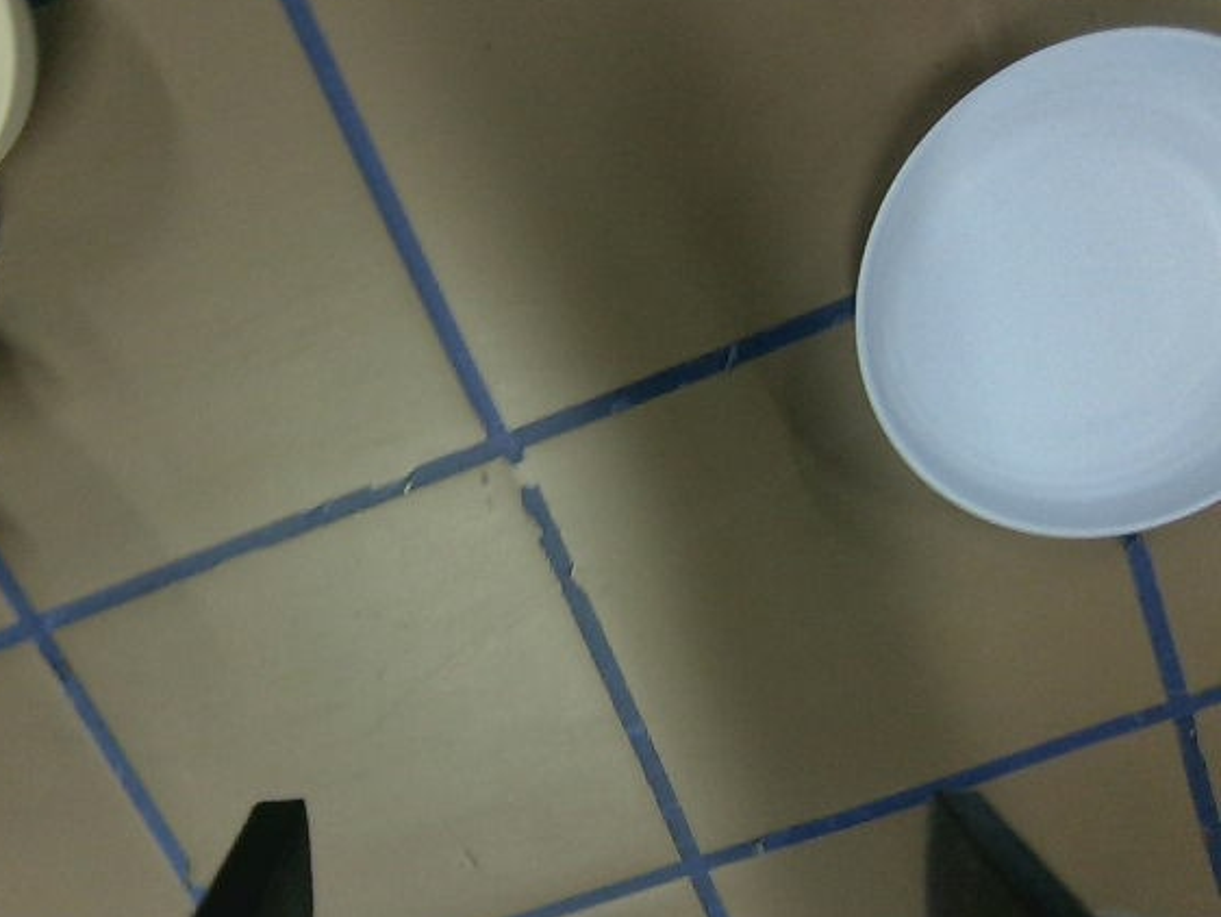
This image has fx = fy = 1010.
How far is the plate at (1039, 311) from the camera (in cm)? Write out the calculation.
True size ≈ 20.4 cm
Edge pixels: (1038, 53), (1038, 533)
Size in pixels = 533 − 53 = 480 px
Distance = focal length × true size ÷ size in pixels = 1010 × 20.4 ÷ 480 = 42.9 cm
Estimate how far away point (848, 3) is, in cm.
42.2
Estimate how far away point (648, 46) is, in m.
0.431
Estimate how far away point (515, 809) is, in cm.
54.5
